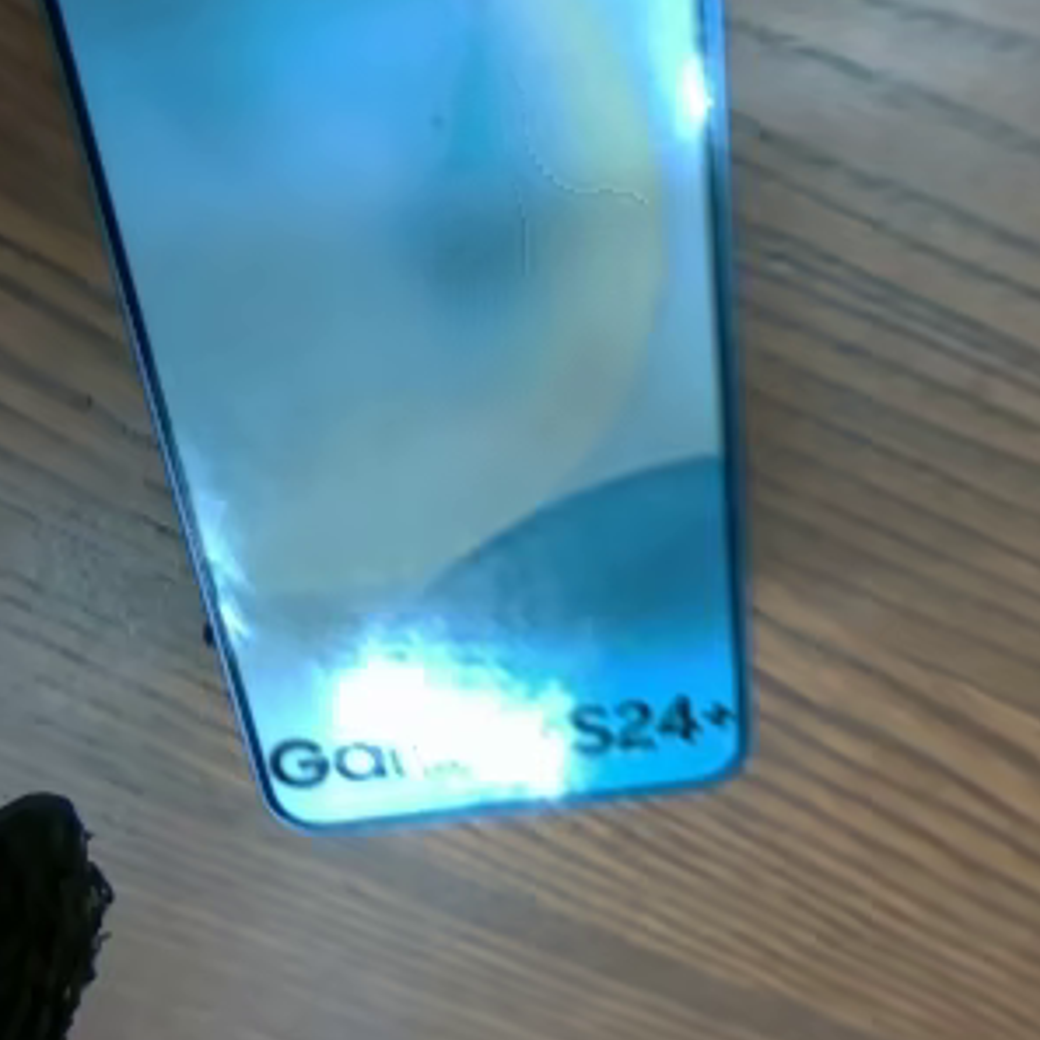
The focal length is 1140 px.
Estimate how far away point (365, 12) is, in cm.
12.4
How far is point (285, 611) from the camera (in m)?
0.155
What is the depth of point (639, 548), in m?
0.155
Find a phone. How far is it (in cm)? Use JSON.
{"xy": [386, 15], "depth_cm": 12.4}
